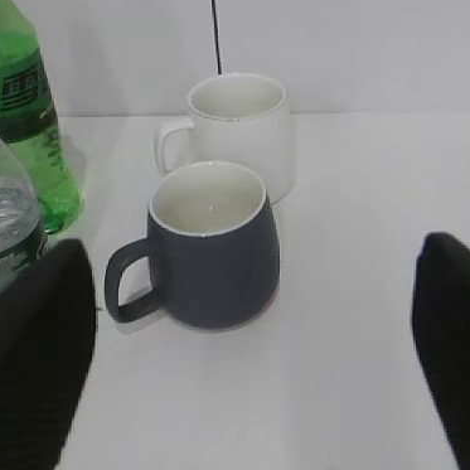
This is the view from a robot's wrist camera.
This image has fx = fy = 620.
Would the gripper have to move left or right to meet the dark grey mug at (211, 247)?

left

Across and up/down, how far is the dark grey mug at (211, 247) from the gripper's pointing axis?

2 cm left, 13 cm down

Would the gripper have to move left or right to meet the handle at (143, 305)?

left

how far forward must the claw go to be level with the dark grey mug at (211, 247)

21 cm

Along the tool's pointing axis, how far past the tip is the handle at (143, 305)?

23 cm

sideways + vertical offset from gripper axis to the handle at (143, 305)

7 cm left, 18 cm down

